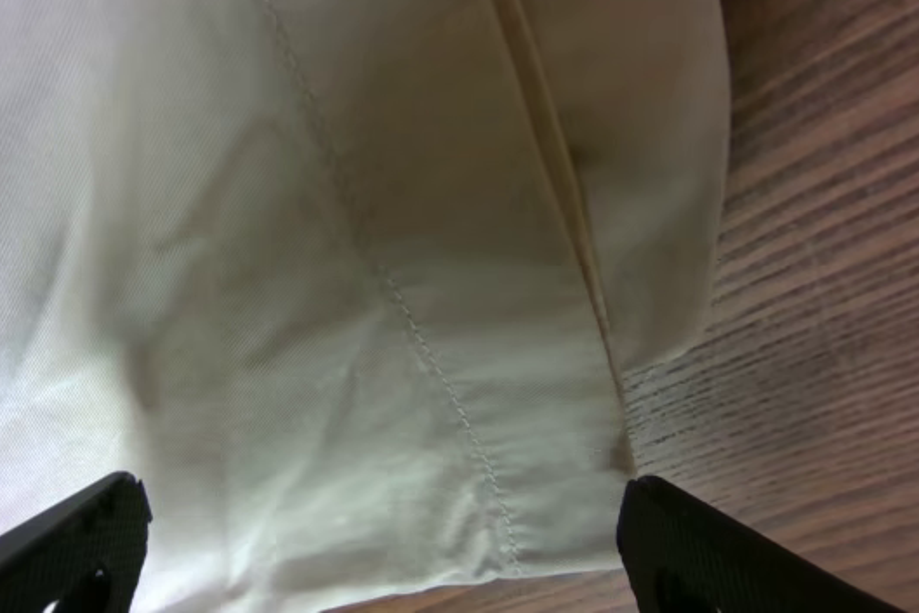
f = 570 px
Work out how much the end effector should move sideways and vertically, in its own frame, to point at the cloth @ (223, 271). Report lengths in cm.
3.0 cm left and 3.1 cm up
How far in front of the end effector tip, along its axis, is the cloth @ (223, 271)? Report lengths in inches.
1.1 in
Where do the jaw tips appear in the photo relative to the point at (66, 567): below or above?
above
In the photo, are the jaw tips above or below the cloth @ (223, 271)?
below
